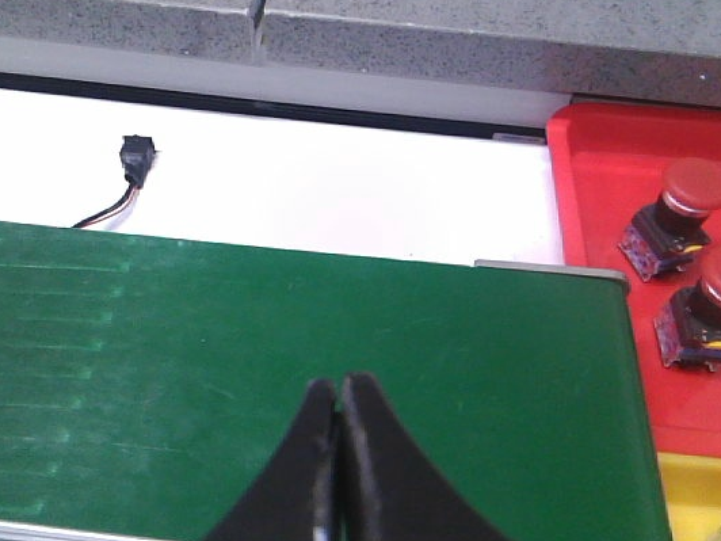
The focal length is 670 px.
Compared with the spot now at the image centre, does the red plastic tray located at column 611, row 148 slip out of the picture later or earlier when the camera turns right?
later

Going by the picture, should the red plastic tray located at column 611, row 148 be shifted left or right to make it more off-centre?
right

